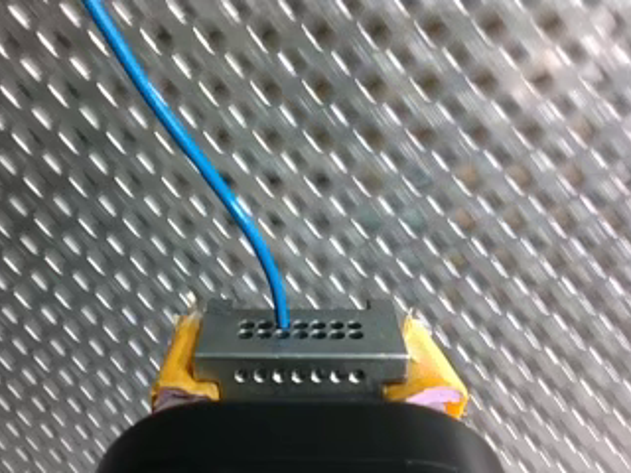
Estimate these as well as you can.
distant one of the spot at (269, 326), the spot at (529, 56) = the spot at (529, 56)
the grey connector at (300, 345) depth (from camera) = 4.6 in
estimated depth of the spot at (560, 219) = 9.8 in
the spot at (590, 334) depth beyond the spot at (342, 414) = 7.7 in
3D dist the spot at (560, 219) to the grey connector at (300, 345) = 6.8 in
